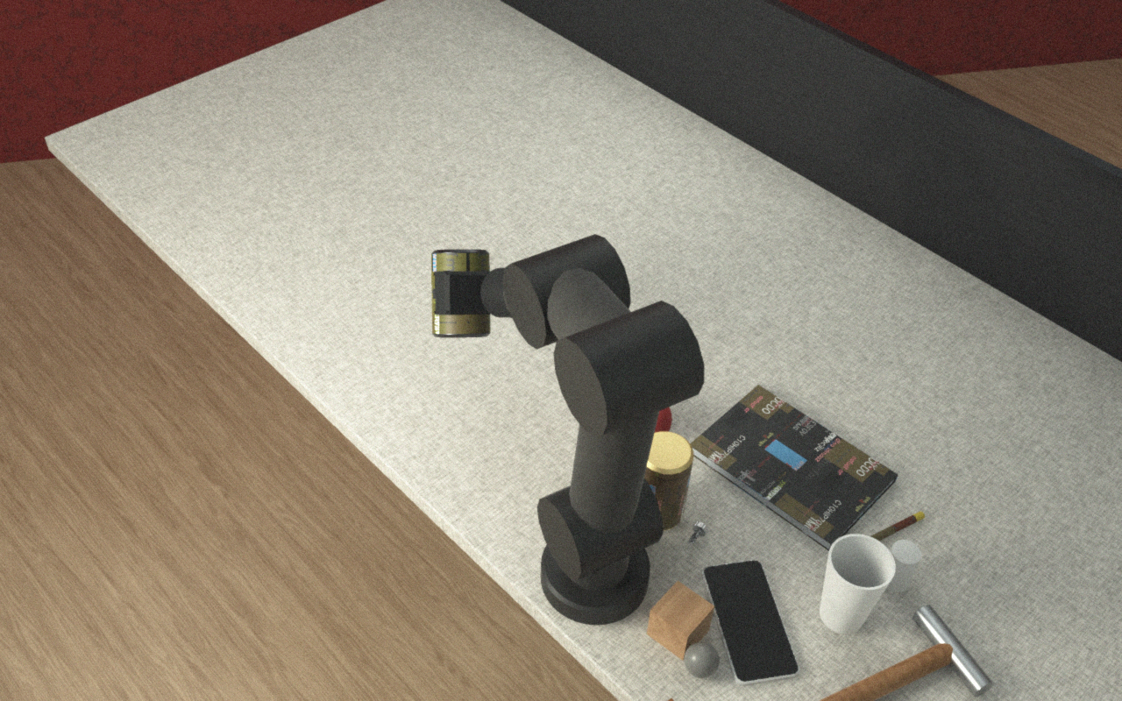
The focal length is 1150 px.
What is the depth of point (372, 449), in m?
1.523
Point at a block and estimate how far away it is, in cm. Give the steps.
Location: (679, 619)
Edge pixels: (662, 644), (698, 595)
Apparent span = sqrt((698 - 662)^2 + (644 - 595)^2) = 61 px
Real span ≈ 7.0 cm
Depth = focal length * real span / apparent span = 1150 * 7.0 / 61 = 132.0 cm
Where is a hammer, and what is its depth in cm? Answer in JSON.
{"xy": [922, 664], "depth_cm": 129.6}
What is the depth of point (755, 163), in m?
1.995
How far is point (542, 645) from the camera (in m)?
2.345
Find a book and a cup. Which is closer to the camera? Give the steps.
Book: pixel (793, 465), depth ≈ 150.5 cm
Cup: pixel (859, 570), depth ≈ 134.4 cm
Depths: 134.4 < 150.5
Answer: cup
